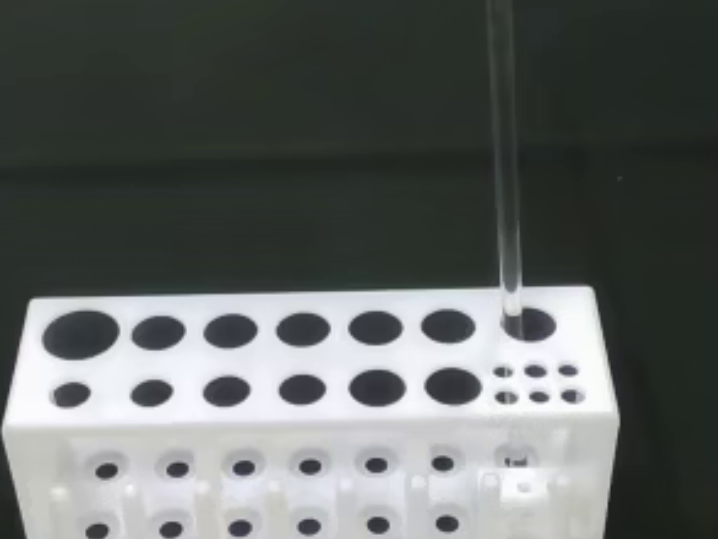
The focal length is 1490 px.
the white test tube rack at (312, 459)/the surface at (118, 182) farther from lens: surface at (118, 182)
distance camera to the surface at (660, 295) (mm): 728
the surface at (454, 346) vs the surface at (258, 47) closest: surface at (454, 346)
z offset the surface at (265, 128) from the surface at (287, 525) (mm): 247
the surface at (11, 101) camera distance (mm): 854
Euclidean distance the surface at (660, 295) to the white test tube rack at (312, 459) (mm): 227
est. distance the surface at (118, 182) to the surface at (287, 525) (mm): 278
